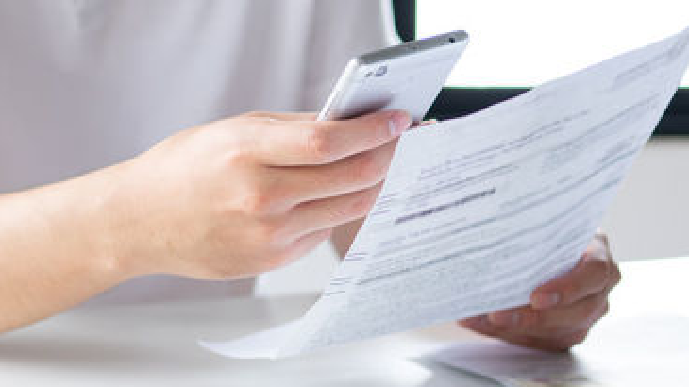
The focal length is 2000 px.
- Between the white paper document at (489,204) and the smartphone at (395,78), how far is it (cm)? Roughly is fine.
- 14 cm
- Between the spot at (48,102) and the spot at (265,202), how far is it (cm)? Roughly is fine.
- 56 cm
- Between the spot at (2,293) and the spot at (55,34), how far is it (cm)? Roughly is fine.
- 39 cm
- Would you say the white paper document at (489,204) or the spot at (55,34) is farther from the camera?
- the spot at (55,34)
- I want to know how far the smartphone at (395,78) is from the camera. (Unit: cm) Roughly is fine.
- 102 cm
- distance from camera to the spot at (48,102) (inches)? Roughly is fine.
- 63 in
